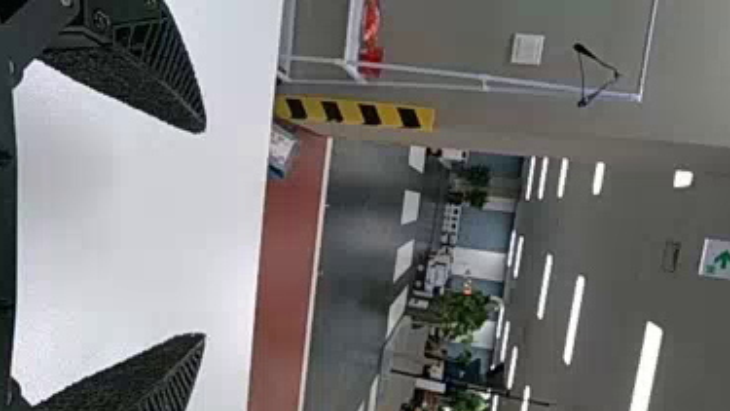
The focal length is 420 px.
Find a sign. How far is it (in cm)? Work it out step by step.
Location: (727, 256)
Opposite edges: (722, 279), (728, 242)
Span in the image = √((728 - 722)² + (279 - 242)²) = 37 px
True span ≈ 21.7 cm
Distance from the camera = focal length × true span / span in the image = 420 × 21.7 / 37 = 246.3 cm
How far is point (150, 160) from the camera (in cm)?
28.3
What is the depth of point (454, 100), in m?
1.88
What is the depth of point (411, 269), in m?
8.40
